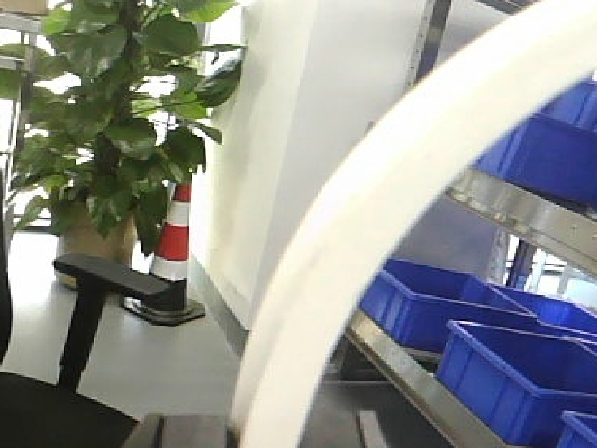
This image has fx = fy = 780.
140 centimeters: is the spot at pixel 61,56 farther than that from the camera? Yep.
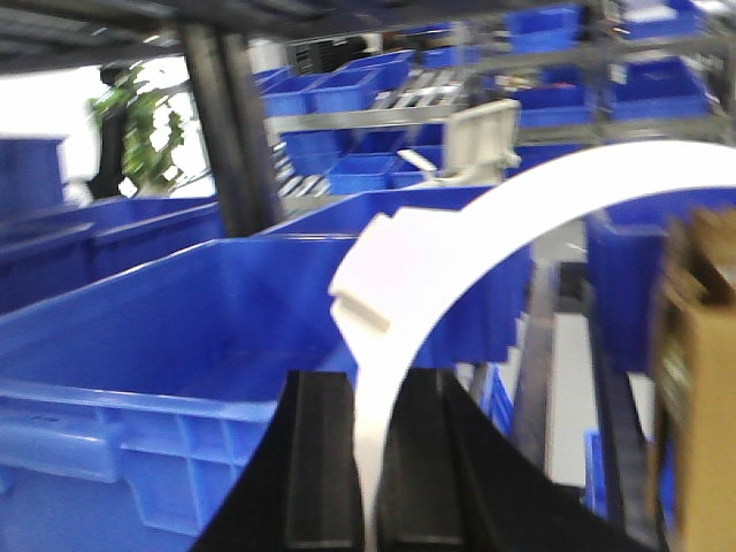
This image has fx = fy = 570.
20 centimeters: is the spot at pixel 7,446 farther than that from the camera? Yep.
